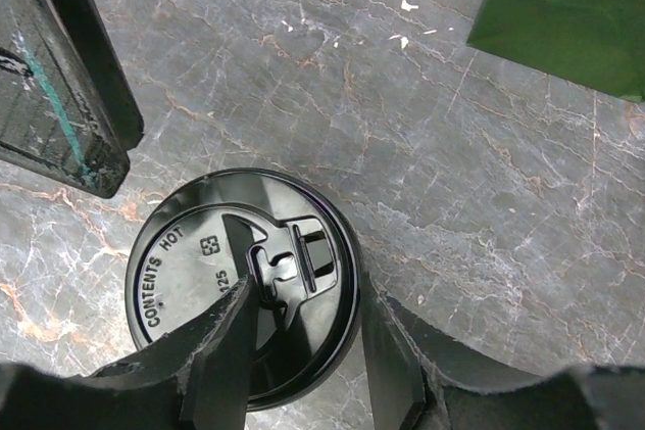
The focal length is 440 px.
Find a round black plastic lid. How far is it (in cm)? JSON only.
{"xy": [244, 223], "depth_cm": 15.8}
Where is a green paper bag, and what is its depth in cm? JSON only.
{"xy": [619, 41], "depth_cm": 22.4}
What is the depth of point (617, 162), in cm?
25.5
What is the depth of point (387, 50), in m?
0.27
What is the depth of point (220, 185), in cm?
16.3
